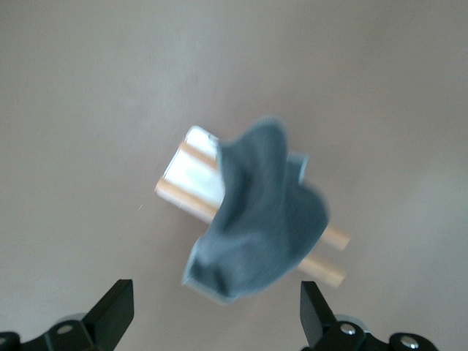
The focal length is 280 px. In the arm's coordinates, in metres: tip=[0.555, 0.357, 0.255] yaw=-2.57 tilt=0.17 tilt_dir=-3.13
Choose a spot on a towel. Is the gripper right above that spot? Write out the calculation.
Towel: pixel (255, 222)
Spot straight below the gripper: (204, 190)
Offset right in the image ~ 0.047 m
Offset up in the image ~ -0.004 m
Image right, in the arm's axes = (cos(yaw), sin(yaw)) = (cos(-2.57), sin(-2.57)) = (-0.841, -0.541)
Image up, in the arm's axes = (-sin(yaw), cos(yaw)) = (0.541, -0.841)
Move = offset right * image right + offset up * image up = 0.047 * (-0.841, -0.541) + (-0.004) * (0.541, -0.841) = (-0.042, -0.022) m
Goal = tip + move = (0.555, 0.357) + (-0.042, -0.022) = (0.513, 0.335) m
Length of the move = sqrt((-0.042)**2 + (-0.022)**2) = 0.047 m
Lined up (within 0.02 m)? 0.047 >= 0.02, so no
